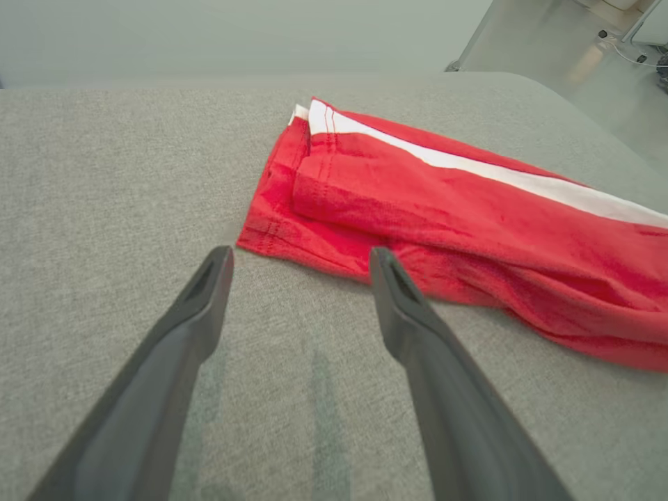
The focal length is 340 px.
Which is the more faraway one, the spot at pixel column 289, row 249 or the spot at pixel column 552, row 218? Reply in plain English.

When the spot at pixel column 289, row 249 and the spot at pixel column 552, row 218 are compared by camera distance, the farther is the spot at pixel column 552, row 218.

How far would I have to move to get from the spot at pixel column 507, row 124 to the hem at column 276, row 240 in a straight line? Reply in plain English.

Measured in 3D, the distance from the spot at pixel column 507, row 124 to the hem at column 276, row 240 is 31.9 cm.

Let me know the depth of the spot at pixel column 408, row 266. Reply in plain English.

Looking through the camera, the spot at pixel column 408, row 266 is about 17.6 cm away.

If I drew a straight line from the spot at pixel column 408, row 266 to the spot at pixel column 23, row 284, how long would it be? Reply in plain English.

The spot at pixel column 23, row 284 lies at a distance from the spot at pixel column 408, row 266 of about 17.7 cm.

